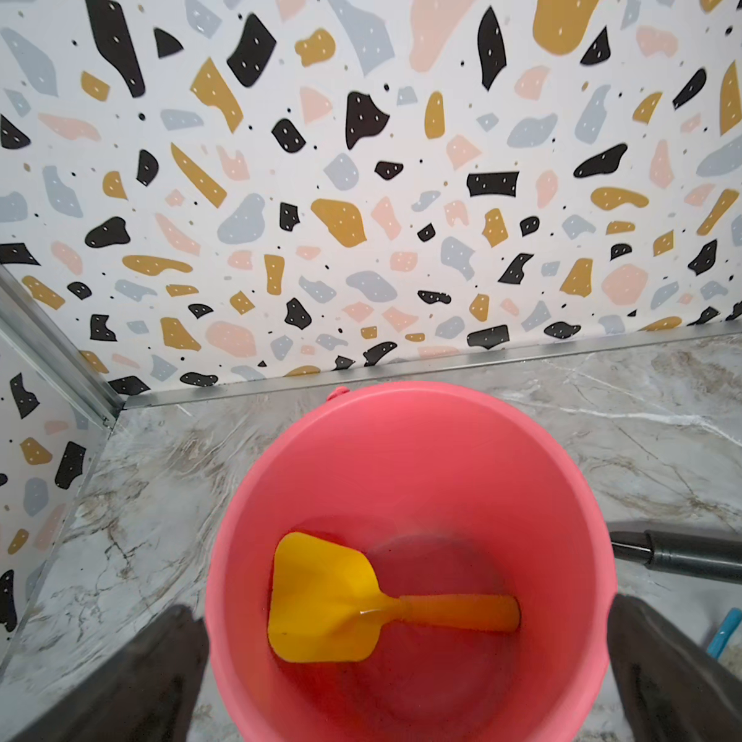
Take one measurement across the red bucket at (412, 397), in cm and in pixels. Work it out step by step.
Actual span ~ 20.7 cm
Edges: (210, 561), (614, 561)
Span in pixels = 614 - 210 = 404 px
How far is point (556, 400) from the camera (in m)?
0.486
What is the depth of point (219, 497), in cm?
44.9
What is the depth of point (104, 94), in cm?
33.9
